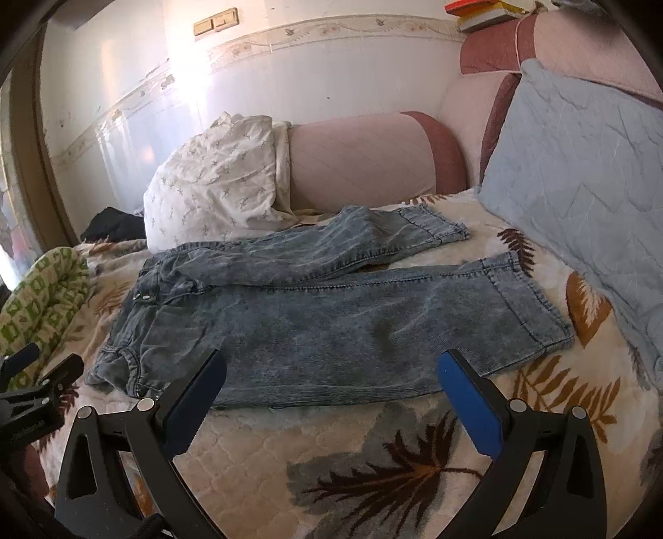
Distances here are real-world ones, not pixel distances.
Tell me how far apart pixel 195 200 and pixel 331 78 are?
1.897 ft

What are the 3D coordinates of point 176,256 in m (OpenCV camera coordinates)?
(-0.284, -0.037, 0.409)

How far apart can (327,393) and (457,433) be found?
11.2cm

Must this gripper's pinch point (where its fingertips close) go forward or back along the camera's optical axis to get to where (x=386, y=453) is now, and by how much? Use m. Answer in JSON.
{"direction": "forward", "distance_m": 0.024}

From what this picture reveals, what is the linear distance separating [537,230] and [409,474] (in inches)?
16.96

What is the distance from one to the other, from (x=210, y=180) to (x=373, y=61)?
637mm

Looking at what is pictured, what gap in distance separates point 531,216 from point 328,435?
466 millimetres

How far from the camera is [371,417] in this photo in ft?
0.599

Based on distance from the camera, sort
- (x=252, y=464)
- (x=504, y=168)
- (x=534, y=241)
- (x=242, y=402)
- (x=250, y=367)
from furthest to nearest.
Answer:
1. (x=504, y=168)
2. (x=534, y=241)
3. (x=250, y=367)
4. (x=242, y=402)
5. (x=252, y=464)

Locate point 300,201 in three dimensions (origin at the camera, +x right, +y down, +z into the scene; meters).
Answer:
(-0.067, -0.172, 0.562)

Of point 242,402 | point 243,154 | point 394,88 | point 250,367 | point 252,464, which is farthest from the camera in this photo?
point 394,88

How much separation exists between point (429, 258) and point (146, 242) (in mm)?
689

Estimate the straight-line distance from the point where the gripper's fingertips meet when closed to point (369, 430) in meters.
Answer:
0.100

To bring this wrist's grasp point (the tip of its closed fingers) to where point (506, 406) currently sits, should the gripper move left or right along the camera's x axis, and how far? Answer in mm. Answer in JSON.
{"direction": "right", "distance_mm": 56}

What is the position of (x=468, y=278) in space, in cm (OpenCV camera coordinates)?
(17.5, 0.2, 28.8)

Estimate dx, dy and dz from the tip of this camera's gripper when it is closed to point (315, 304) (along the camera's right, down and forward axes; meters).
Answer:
(-0.019, -0.003, 0.176)

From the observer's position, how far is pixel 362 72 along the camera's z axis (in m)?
0.619

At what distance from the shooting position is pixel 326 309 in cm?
29.6

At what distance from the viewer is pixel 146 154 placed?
0.726m

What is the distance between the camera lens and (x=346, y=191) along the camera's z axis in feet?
1.807

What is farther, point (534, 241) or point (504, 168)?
point (504, 168)

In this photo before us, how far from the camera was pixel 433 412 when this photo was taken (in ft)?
0.568

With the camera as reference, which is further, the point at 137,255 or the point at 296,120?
the point at 296,120

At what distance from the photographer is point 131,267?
1.662 feet

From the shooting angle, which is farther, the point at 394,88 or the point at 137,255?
the point at 394,88

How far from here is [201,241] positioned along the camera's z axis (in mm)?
485

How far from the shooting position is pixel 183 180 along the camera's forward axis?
0.490 meters
